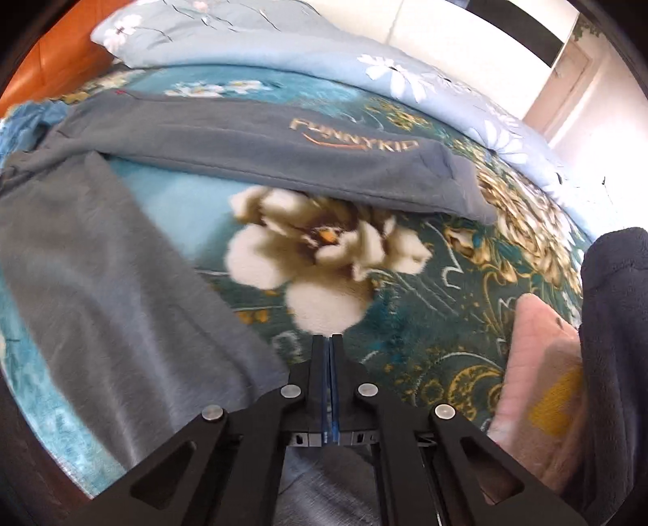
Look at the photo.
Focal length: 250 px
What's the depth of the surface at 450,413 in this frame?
About 60mm.
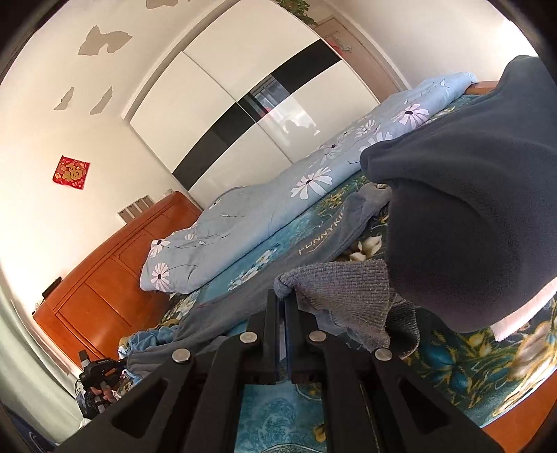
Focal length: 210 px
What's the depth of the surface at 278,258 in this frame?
About 590mm.
